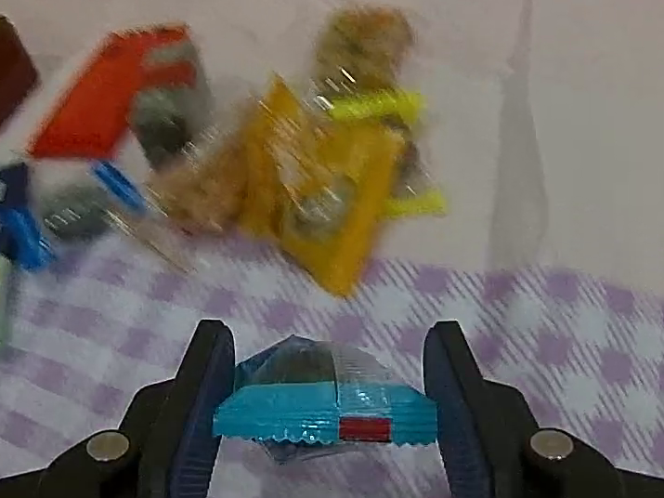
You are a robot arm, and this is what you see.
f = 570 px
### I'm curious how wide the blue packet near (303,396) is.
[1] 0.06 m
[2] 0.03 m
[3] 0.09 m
2

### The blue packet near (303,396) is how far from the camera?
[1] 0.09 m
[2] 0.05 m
1

